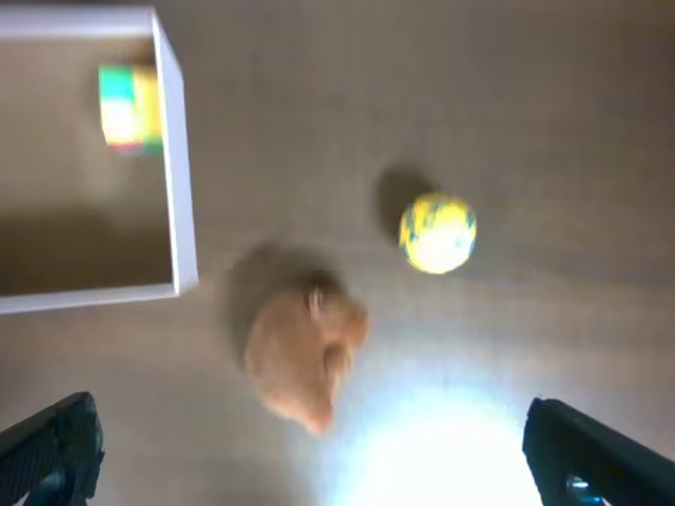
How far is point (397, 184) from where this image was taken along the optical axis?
439mm

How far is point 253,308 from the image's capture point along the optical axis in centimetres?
41.8

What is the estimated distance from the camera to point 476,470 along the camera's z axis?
46.0 centimetres

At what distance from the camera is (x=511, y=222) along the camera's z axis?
46.0 cm

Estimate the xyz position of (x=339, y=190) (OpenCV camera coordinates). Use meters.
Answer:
(0.002, -0.059, 0.430)

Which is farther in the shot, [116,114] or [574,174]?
[574,174]

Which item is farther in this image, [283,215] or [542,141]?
[542,141]

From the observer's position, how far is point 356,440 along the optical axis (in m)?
0.438

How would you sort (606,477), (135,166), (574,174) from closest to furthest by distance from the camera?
(606,477) → (135,166) → (574,174)

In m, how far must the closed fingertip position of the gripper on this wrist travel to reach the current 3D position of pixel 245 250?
0.333

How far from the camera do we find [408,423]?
44.6 cm

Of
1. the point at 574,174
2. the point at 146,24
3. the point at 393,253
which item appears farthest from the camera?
the point at 574,174

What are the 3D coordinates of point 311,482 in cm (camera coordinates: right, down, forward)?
(-2.5, 21.8, 43.1)

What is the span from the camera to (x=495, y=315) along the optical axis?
0.460 metres

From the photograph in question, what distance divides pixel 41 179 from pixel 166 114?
15.4 cm

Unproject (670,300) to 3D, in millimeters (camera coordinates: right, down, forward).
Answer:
(352, 50, 494)

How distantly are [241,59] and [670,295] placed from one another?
19.69 inches

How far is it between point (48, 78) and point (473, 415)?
19.33 inches

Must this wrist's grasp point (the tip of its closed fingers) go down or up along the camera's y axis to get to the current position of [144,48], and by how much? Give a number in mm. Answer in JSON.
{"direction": "up", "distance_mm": 185}

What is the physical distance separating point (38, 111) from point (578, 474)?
0.454m

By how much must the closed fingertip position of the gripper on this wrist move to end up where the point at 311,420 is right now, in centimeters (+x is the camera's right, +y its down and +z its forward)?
(-1.6, 9.4, 25.5)

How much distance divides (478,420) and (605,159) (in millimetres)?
297

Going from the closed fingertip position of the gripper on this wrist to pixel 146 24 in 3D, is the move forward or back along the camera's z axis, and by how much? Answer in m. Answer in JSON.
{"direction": "forward", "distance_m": 0.208}

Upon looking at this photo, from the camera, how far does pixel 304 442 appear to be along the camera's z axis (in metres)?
0.429

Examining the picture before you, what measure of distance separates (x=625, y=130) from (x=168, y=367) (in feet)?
1.682

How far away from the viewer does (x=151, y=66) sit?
0.349 m
